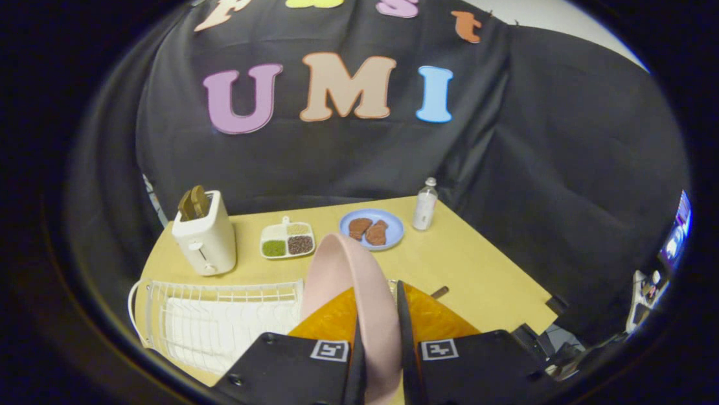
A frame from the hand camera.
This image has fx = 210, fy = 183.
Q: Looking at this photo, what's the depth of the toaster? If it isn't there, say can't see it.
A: 38.4 centimeters
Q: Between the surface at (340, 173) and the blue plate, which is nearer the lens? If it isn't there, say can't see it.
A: The blue plate
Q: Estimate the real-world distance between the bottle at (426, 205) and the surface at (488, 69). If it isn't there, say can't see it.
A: 93.4 centimeters
